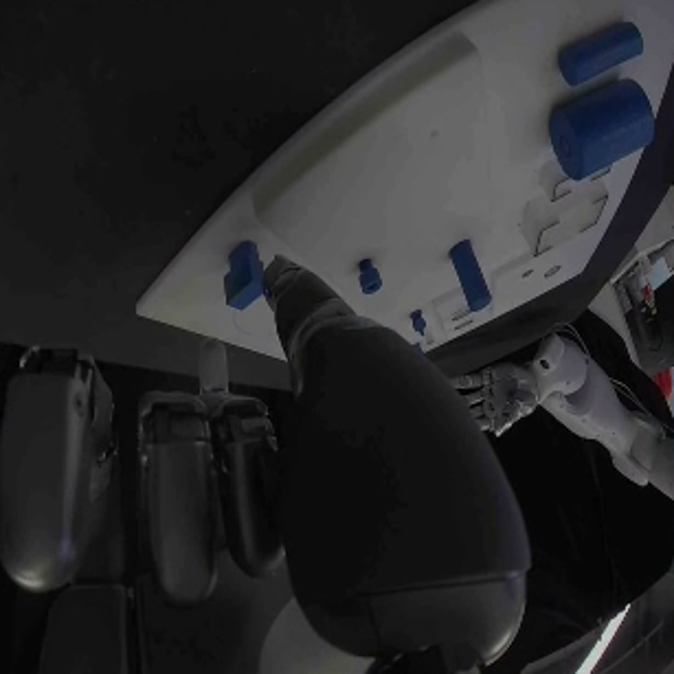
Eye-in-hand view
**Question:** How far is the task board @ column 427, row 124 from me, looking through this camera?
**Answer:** 11.3 cm

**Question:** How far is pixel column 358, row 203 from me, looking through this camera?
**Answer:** 14.1 cm

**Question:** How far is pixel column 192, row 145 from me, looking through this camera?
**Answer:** 10.9 cm

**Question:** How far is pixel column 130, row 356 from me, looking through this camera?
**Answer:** 22.2 cm

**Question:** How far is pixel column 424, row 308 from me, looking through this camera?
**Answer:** 31.2 cm

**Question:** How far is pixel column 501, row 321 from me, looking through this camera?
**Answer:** 45.6 cm

